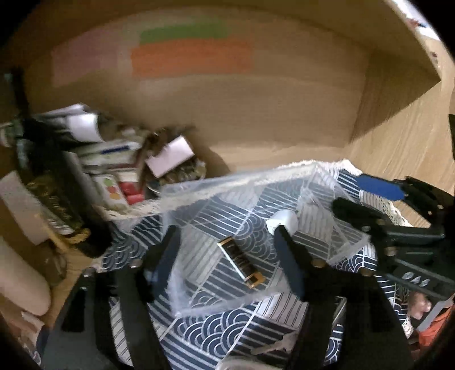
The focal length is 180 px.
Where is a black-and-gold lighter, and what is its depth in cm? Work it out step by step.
Position in the image: (241, 263)
Edges: (233, 268), (247, 257)
Size in the image = sqrt((247 - 233)^2 + (268 - 257)^2) = 18 px
True size ≈ 2.1 cm
Depth = focal length * true size / size in the image = 180 * 2.1 / 18 = 21.0 cm
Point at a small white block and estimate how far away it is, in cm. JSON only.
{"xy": [284, 220], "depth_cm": 22.3}
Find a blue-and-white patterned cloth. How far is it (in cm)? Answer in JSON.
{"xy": [216, 327], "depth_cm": 14.5}
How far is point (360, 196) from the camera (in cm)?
30.6
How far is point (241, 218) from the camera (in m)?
0.270
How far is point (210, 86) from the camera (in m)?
0.259
